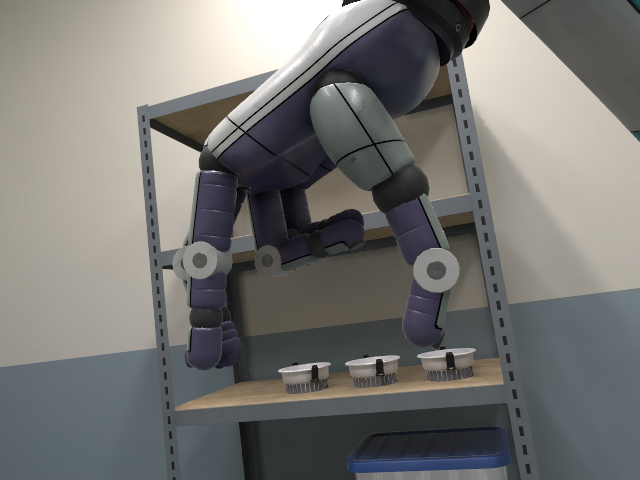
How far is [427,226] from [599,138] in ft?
5.087

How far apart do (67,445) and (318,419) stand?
1044 mm

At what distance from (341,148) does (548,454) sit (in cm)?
156.2

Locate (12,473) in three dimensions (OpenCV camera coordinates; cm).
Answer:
(-124.1, 94.2, 202.7)

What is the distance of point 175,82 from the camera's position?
6.464 ft

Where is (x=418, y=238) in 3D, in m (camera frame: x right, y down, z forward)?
(0.037, -0.001, 0.187)

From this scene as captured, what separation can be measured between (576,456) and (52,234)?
80.87 inches

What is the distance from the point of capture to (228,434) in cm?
175.8

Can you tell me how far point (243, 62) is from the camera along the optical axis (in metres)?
1.885

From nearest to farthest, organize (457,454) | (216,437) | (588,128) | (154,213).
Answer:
(457,454), (154,213), (588,128), (216,437)

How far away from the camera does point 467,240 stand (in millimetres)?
1576

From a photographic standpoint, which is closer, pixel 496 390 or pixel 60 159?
pixel 496 390

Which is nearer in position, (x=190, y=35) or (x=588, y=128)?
(x=588, y=128)

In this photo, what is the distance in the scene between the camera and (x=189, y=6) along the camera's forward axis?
6.513 feet

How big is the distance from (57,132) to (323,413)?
169.7 centimetres

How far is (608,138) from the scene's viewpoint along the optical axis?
4.863ft

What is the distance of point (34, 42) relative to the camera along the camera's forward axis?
2219mm

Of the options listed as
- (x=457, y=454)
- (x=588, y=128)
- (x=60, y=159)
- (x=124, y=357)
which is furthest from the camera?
(x=60, y=159)

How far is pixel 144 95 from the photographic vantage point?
6.593 feet

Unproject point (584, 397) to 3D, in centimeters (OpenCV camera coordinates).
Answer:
(75.6, 45.0, 143.6)

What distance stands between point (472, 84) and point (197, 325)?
1.604 m

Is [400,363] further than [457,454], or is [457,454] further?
[400,363]

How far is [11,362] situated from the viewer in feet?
6.837
